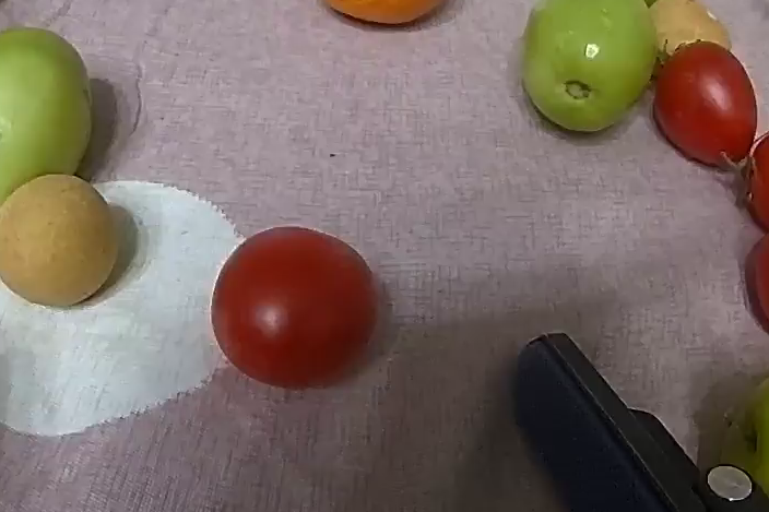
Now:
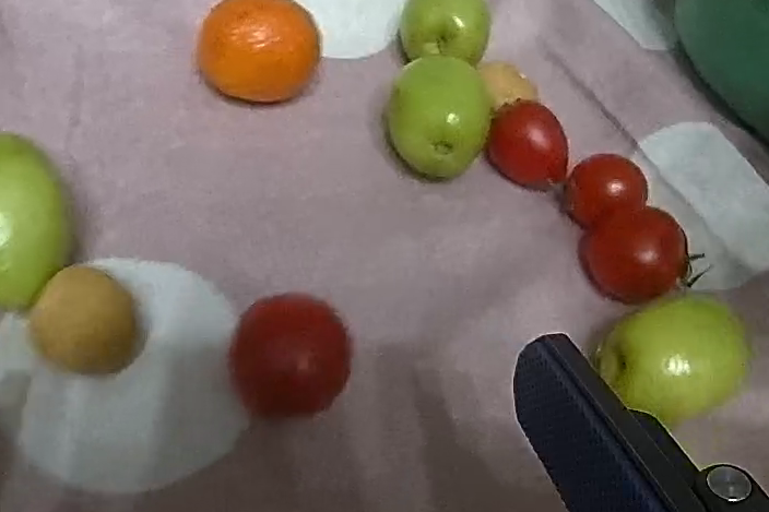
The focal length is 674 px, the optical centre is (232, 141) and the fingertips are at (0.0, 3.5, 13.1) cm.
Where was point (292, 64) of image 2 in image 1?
out of view
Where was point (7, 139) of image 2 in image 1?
[31, 33]
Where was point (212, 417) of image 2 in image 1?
[176, 370]
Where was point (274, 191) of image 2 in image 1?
[361, 125]
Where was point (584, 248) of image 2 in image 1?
[756, 254]
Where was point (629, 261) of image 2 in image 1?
out of view
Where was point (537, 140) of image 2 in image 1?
[716, 98]
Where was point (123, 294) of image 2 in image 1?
[106, 212]
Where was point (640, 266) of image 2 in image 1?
out of view
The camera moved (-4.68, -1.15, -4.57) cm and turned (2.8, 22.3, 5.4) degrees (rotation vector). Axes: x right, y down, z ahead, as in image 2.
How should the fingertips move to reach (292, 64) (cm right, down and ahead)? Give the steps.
In image 1: out of view, so can't triangulate
Depth: about 23.2 cm
Right of the camera = (x - centre x) * depth / focal length = (292 - 232) * 23.2 / 674 = 2.1 cm
Down from the camera = (y - centre y) * depth / focal length = (64 - 141) * 23.2 / 674 = -2.7 cm
Offset = (right, down, depth) - fingertips = (2.1, -2.7, 23.2) - (0.0, 3.5, 13.1) = (2.1, -6.2, 10.1) cm
Would closing now pinch that exact spot? no
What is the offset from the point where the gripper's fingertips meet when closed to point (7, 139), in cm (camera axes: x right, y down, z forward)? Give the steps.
In image 1: (31, 33)
Lens distortion: small
Without the rotation = (31, 33) rotated by (-2.8, -22.3, -5.4) degrees = (-320, 84)
Disparity in x = -320 - 7 = -327 px
Pixels from centre = -320 - 232 = -552 px
Depth = (focal length * move right - pixels from centre * move ahead) / disparity = (674 * (-4.68) - (-552) * (-4.57)) / (-327) = (-3154.32 - 2522.64) / (-327) = -5676.96 / (-327) = 17.4 cm
Right of the camera: about -6.0 cm
Down from the camera: about -0.1 cm
Offset = (right, down, depth) - fingertips = (-6.0, -0.1, 17.4) - (0.0, 3.5, 13.1) = (-6.0, -3.6, 4.3) cm
Would closing now pinch that exact spot? no
